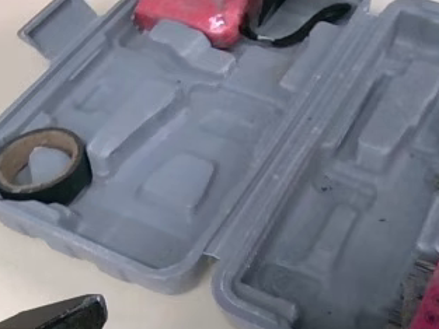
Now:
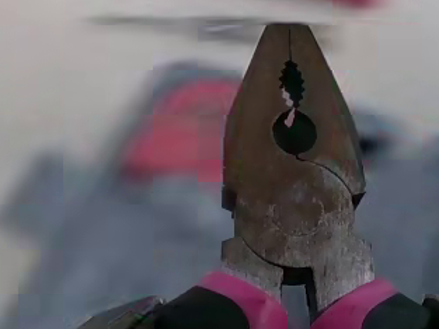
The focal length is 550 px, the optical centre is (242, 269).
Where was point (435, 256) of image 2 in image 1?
[361, 81]
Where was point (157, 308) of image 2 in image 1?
on the gripper
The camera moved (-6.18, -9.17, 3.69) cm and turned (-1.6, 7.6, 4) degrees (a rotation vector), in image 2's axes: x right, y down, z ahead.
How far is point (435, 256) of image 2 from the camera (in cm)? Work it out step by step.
Match in image 1: (361, 81)
Lens distortion: small
Corrected for the turn = (361, 81) rotated by (1.6, -7.6, -4) degrees = (273, 62)
Parallax in y = 62 - 256 = -194 px
Pixels from centre = 62 - 269 = -207 px
Depth = (focal length · move down - pixels from centre · move ahead) / parallax = (550 · (-9.17) - (-207) · 3.69) / (-194) = (-5043.5 - (-763.83)) / (-194) = -4279.67 / (-194) = 22.1 cm
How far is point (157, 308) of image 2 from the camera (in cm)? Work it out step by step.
Match in image 1: it moves with the camera, so can't triangulate
Depth ≈ 9.0 cm
